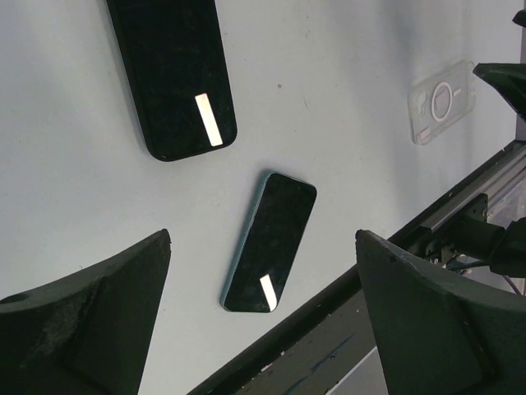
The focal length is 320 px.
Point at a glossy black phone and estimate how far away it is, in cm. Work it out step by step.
Position in the image: (168, 39)
Edge pixels: (129, 82), (225, 61)
Span in the image = sqrt((225 - 129)^2 + (82 - 61)^2) = 98 px
Actual span ≈ 7.6 cm
Depth = focal length * actual span / span in the image = 320 * 7.6 / 98 = 24.8 cm
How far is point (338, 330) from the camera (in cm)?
42.9
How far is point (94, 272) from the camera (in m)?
0.095
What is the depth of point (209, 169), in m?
0.280
